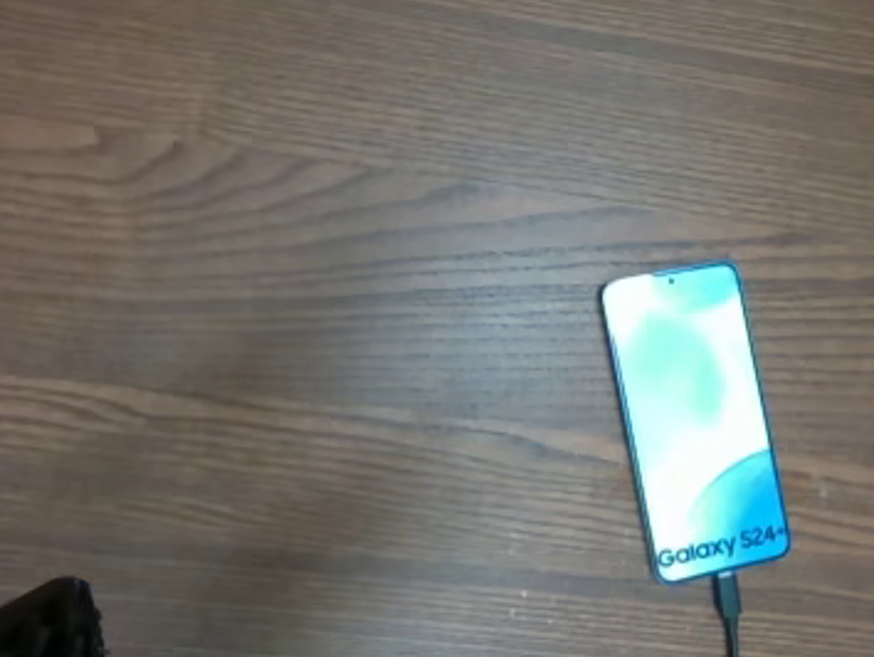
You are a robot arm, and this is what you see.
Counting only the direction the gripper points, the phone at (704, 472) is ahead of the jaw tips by 10.7 in.
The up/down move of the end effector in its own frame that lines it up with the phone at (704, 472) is 6.7 in down.
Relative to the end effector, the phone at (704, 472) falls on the right.
